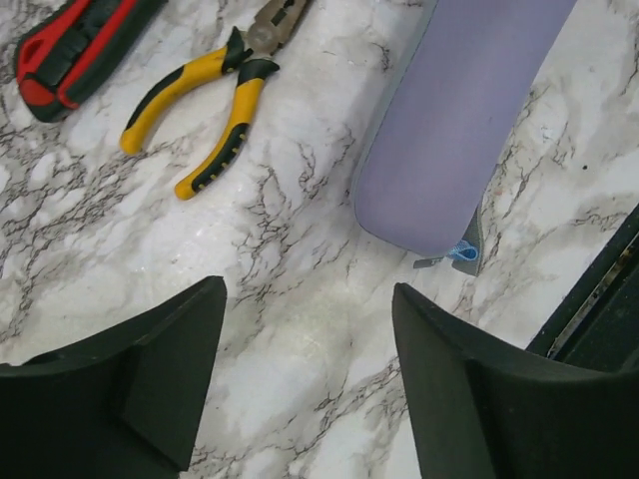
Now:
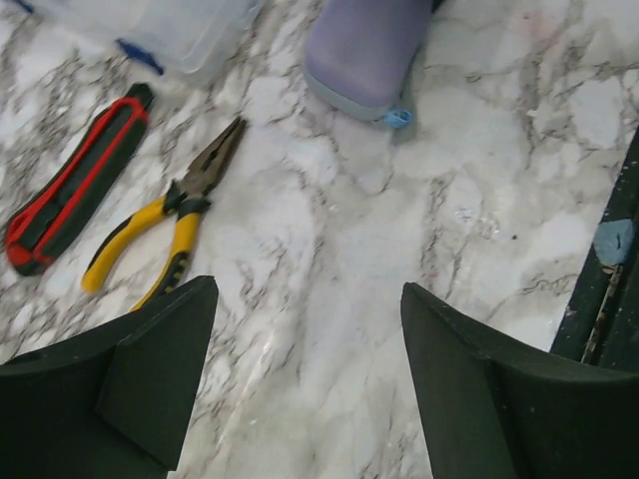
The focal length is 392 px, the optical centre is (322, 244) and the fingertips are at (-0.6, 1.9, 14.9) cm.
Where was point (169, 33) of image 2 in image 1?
out of view
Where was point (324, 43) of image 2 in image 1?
out of view
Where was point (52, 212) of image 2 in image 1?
[78, 42]
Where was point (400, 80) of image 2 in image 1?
out of view
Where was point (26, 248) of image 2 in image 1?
[46, 86]
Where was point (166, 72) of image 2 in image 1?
out of view
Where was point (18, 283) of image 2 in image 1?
[34, 127]
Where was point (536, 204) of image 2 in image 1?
[617, 135]
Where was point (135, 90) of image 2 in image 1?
out of view
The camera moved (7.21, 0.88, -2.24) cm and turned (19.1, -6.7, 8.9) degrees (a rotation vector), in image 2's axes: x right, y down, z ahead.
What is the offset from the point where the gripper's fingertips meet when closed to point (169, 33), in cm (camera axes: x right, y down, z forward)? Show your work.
Same point in image 1: out of view, so can't triangulate
Depth ≈ 30.3 cm
Right of the camera ≈ -12.0 cm
Down from the camera ≈ -16.5 cm
From the fingertips = (right, down, depth) − fingertips = (-12.0, -16.5, 30.3) − (-0.6, 1.9, 14.9) = (-11.4, -18.4, 15.4) cm
Between the fingers? no
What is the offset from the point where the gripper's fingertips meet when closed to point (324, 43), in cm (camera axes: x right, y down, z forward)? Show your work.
Same point in image 1: out of view, so can't triangulate
Depth ≈ 24.1 cm
Right of the camera ≈ 0.2 cm
Down from the camera ≈ -12.5 cm
From the fingertips = (right, down, depth) − fingertips = (0.2, -12.5, 24.1) − (-0.6, 1.9, 14.9) = (0.8, -14.4, 9.2) cm
Between the fingers? no
